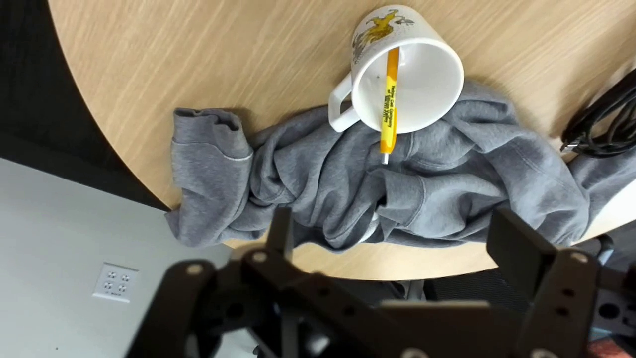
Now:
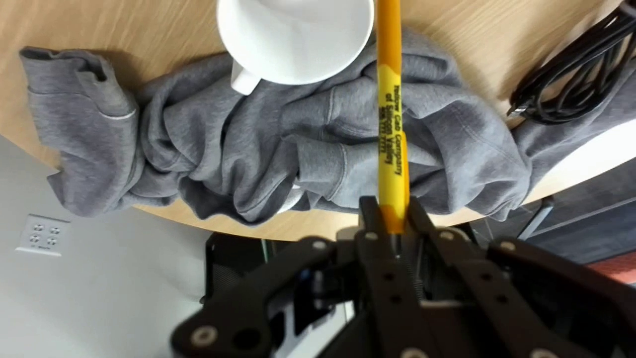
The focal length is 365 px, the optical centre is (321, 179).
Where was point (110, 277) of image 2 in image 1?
hidden
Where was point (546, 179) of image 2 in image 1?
[604, 213]
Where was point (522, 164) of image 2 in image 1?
[580, 194]
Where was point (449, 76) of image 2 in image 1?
[509, 117]
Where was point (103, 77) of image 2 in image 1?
[235, 128]
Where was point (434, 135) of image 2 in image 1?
[496, 169]
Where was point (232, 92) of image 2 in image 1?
[332, 136]
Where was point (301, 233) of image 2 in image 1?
[364, 271]
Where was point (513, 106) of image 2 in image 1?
[565, 143]
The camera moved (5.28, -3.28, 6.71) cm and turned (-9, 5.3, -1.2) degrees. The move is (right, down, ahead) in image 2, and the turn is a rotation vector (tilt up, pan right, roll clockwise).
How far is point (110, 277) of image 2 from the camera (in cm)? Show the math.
Same point in image 1: hidden, so can't triangulate
Depth by eye ≈ 126.3 cm
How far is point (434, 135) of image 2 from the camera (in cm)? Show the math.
Same point in image 1: (496, 169)
Lens distortion: small
With the camera's turn undone = (496, 169) rotated by (9, -5.3, 1.2) degrees = (459, 116)
Parallax in x = 459 - 434 = 25 px
Pixels from centre = 459 - 321 = 138 px
Depth = (focal length × move right - pixels from centre × move ahead) / parallax = (365 × 5.28 - 138 × 6.71) / 25 = (1927.2 - 925.98) / 25 = 1001.22 / 25 = 40.0 cm
